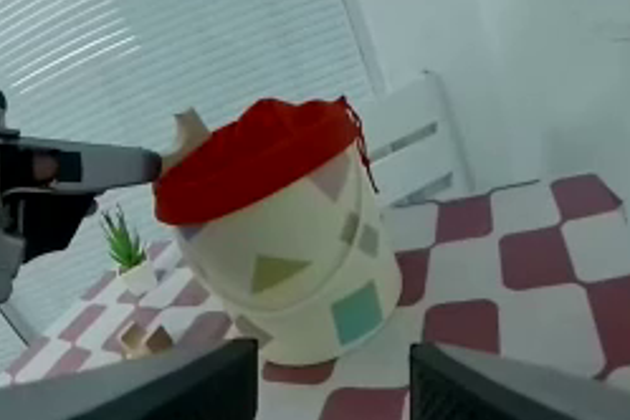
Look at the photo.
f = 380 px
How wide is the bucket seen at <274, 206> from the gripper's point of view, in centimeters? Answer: 16.0 centimeters
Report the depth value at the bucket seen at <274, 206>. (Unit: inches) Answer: 10.5 inches
